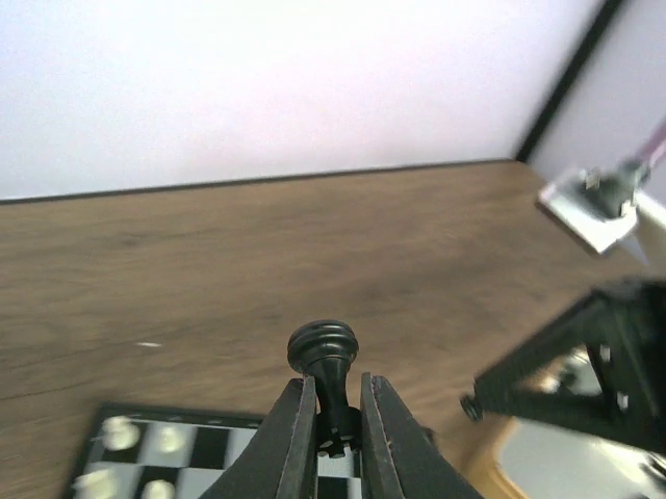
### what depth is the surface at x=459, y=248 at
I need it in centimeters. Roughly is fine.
Somewhere near 58 centimeters.

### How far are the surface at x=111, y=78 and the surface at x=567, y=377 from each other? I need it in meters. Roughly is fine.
I get 0.60 meters.

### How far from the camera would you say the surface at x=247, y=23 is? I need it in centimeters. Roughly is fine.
Close to 48 centimeters.

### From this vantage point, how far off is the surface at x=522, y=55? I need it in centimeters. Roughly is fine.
Roughly 69 centimeters.

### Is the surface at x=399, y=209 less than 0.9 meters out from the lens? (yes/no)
yes

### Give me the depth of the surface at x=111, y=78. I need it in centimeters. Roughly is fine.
It's roughly 46 centimeters from the lens.

